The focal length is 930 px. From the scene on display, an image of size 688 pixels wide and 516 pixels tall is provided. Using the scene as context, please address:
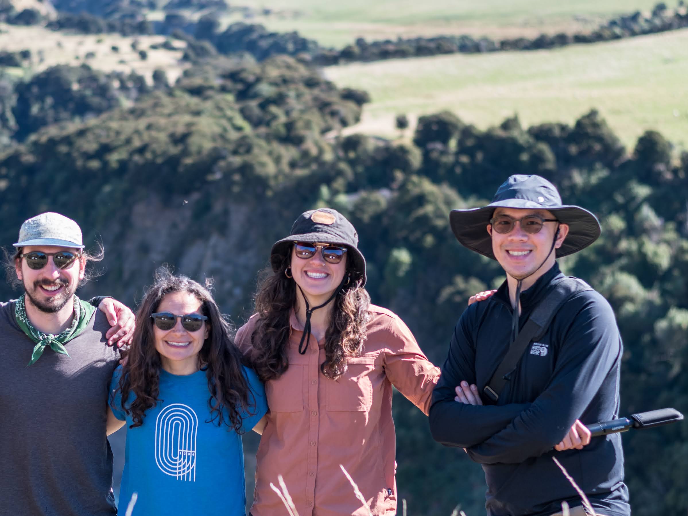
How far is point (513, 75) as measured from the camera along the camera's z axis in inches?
1617

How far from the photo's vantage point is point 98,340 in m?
3.44

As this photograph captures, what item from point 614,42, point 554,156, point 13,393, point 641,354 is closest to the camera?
point 13,393

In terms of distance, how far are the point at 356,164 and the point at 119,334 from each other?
28287mm

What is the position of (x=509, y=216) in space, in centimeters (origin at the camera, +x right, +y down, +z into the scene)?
(64, -17, 375)

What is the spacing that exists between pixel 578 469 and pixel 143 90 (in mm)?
61474

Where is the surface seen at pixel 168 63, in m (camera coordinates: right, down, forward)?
(-13.61, -15.06, 70.82)

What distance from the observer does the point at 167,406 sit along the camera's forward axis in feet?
11.1

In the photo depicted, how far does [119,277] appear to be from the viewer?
34.6 m

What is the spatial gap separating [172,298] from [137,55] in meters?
73.4

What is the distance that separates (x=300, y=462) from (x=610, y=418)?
117 cm

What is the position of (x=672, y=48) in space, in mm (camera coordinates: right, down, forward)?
(14138, -9106, 41721)

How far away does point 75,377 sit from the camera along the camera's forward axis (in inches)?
130

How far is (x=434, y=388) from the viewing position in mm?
3837

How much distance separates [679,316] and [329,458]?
19039mm

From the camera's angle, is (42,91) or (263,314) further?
(42,91)

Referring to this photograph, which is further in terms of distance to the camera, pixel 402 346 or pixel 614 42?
pixel 614 42

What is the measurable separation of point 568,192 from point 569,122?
4.13 m

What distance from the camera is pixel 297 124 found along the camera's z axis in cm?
3597

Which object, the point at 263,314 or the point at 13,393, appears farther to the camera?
the point at 263,314

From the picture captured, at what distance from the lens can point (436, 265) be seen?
1037 inches

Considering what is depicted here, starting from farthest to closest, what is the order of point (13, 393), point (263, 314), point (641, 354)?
point (641, 354) > point (263, 314) > point (13, 393)

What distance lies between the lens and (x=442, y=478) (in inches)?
848
